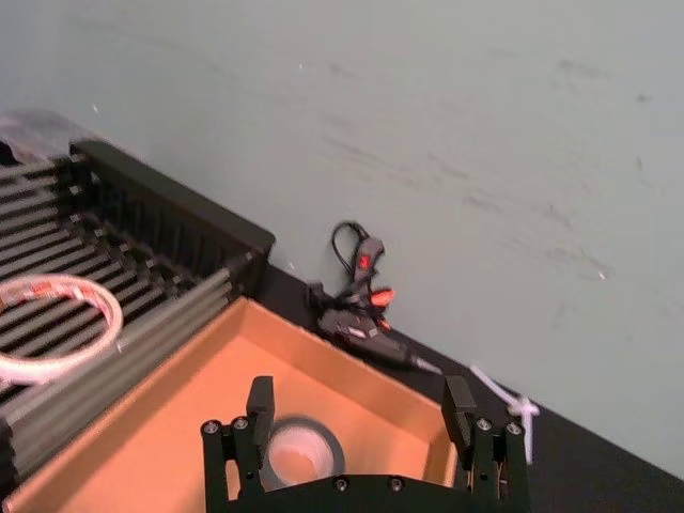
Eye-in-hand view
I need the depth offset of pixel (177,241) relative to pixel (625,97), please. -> Pixel (177,241) sits 7.2 centimetres further back.
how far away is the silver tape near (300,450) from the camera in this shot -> I'd say 29.2 centimetres.
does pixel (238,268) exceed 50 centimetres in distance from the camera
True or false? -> false
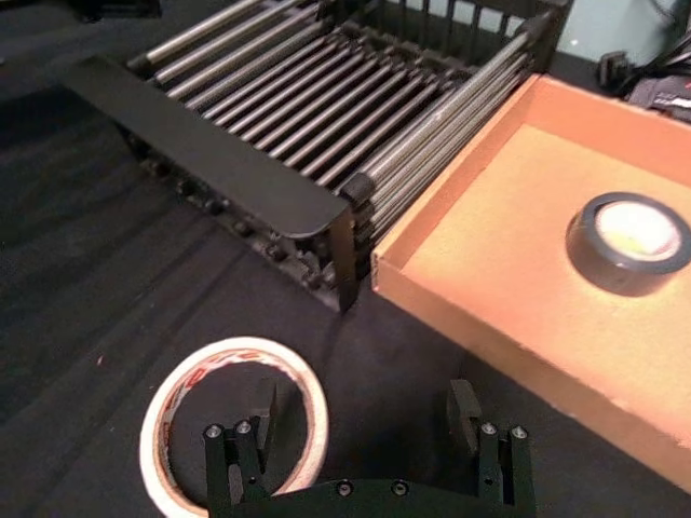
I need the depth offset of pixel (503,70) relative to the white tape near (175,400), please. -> Pixel (503,70) sits 4.9 centimetres further back.
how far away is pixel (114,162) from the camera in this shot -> I'd say 34.5 centimetres.
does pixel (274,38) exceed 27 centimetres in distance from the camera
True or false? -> true
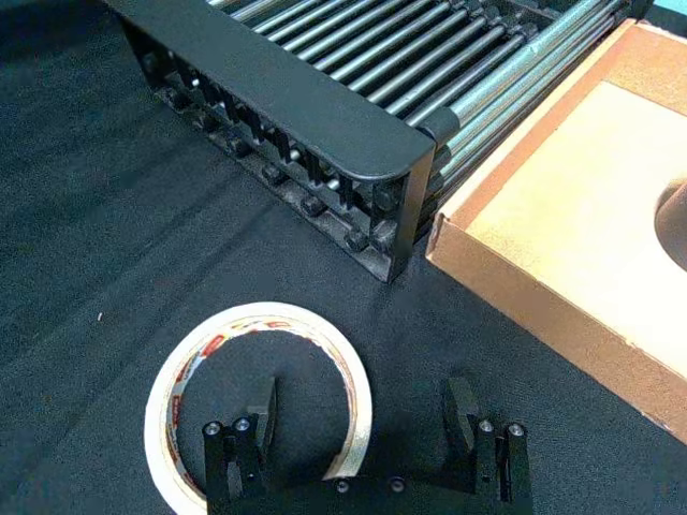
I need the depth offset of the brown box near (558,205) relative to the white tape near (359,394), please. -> The brown box near (558,205) sits 5.9 centimetres further back.
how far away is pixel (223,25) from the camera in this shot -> I'd say 17.9 centimetres.
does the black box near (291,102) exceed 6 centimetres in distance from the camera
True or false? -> true
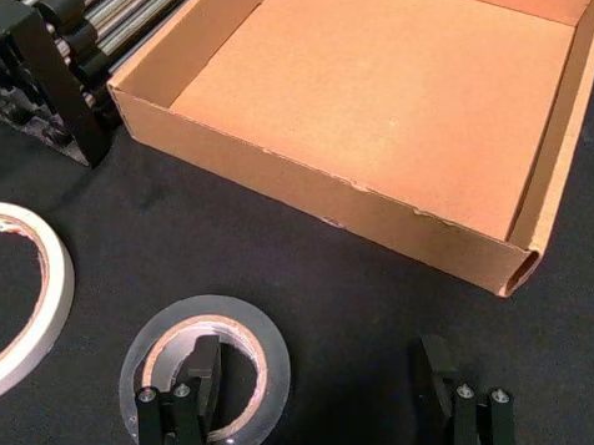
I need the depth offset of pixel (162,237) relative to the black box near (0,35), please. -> Pixel (162,237) sits 5.3 centimetres further back.
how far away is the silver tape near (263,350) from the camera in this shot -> I'd say 18.7 centimetres.
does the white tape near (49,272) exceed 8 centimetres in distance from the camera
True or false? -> true
